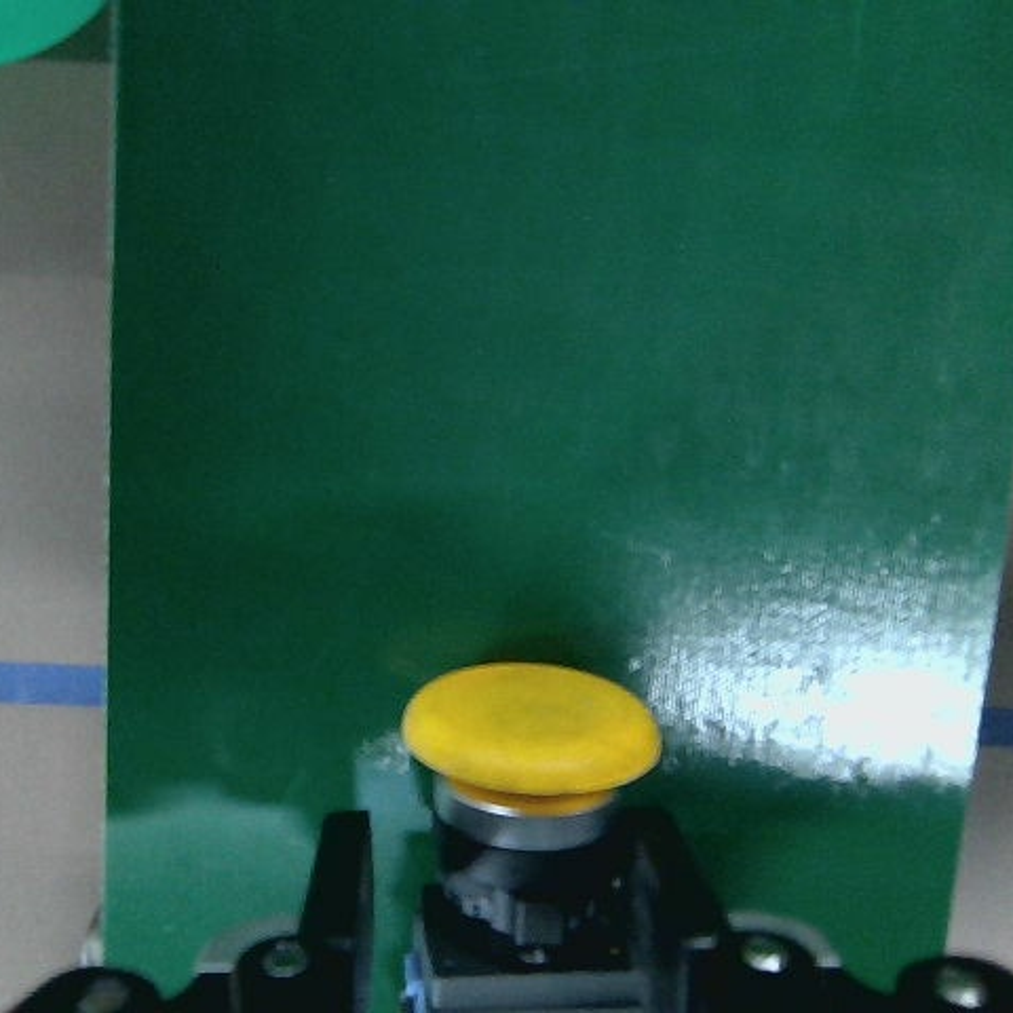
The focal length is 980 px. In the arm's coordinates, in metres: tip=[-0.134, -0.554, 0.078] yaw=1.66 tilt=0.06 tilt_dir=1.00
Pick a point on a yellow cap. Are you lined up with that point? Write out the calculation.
Yellow cap: at (547, 737)
Spot straight below the gripper: (505, 860)
Error right in the image ≈ 0.005 m
Error up in the image ≈ 0.026 m
Image right, in the arm's axes = (cos(yaw), sin(yaw)) = (cos(1.66), sin(1.66)) = (-0.089, 0.996)
Image up, in the arm's axes = (-sin(yaw), cos(yaw)) = (-0.996, -0.089)
Move = error right · image right + error up · image up = 0.005 · (-0.089, 0.996) + 0.026 · (-0.996, -0.089) = (-0.026, 0.003) m
Goal = tip + move = (-0.134, -0.554) + (-0.026, 0.003) = (-0.160, -0.551) m
Distance to move = √((-0.026)² + 0.003²) = 0.026 m
Lined up (within 0.02 m)? 0.026 ≥ 0.02, so no
